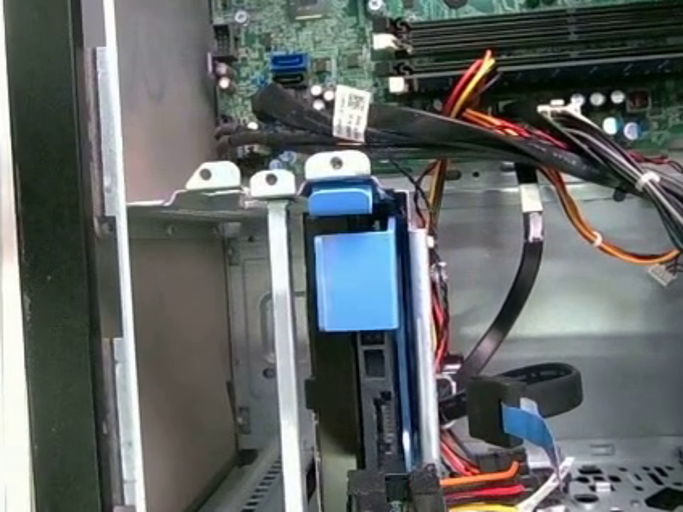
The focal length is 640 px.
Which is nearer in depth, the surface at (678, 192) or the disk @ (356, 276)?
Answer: disk @ (356, 276)
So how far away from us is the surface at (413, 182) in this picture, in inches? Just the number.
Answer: 10.3
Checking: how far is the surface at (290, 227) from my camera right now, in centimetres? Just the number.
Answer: 17.9
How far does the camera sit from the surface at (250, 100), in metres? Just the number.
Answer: 0.314
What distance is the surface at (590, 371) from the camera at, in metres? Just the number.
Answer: 0.316
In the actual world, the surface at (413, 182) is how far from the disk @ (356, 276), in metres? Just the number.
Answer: 0.100
